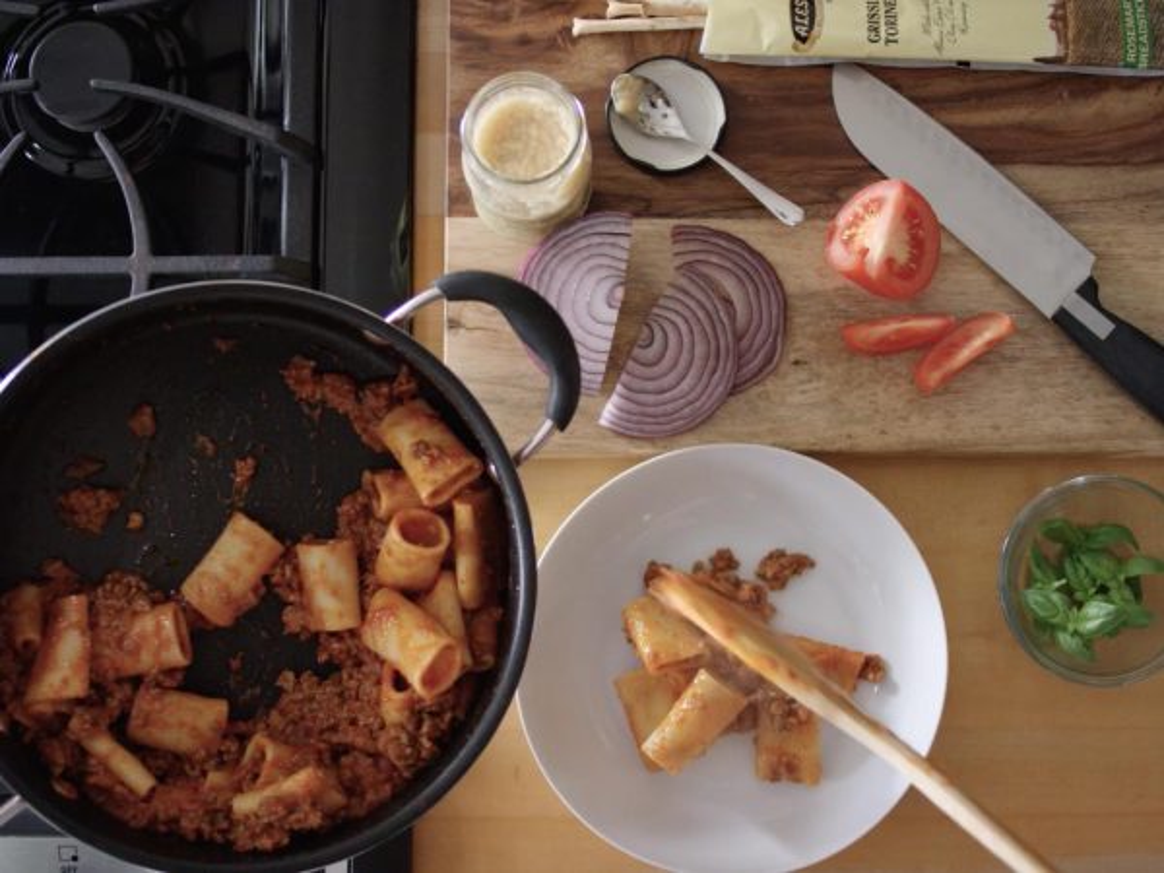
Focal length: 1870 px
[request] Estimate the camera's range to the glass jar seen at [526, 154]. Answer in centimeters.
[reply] 97 centimeters.
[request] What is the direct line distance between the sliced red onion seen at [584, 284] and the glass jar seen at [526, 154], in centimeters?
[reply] 8 centimeters.
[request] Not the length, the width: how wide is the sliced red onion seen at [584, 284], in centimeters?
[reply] 6 centimeters.
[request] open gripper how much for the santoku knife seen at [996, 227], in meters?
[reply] 0.04 meters.
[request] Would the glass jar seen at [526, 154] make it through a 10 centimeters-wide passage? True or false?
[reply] True.
